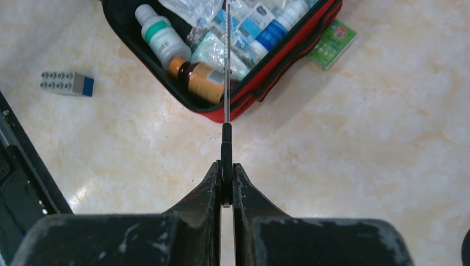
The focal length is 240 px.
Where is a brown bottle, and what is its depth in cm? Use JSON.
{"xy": [203, 80], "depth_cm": 30.2}
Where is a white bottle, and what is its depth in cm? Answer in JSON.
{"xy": [161, 36], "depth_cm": 32.5}
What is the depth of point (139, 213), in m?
0.372
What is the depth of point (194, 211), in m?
0.076
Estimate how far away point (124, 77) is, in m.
0.394
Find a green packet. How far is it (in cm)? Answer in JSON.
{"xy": [338, 36], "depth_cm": 30.9}
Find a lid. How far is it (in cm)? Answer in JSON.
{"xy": [178, 61], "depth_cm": 32.3}
